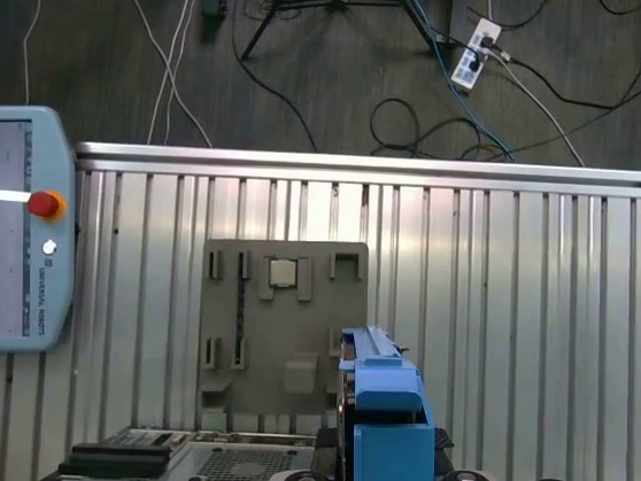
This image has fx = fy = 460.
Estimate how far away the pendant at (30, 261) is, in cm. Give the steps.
Actual span ≈ 29.6 cm
Edges: (30, 106), (30, 351)
Apparent span = 351 − 106 = 245 px
Depth = focal length × actual span ÷ apparent span = 460 × 29.6 ÷ 245 = 55.6 cm
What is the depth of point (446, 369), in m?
0.58
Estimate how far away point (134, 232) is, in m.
0.58
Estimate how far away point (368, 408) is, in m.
0.12
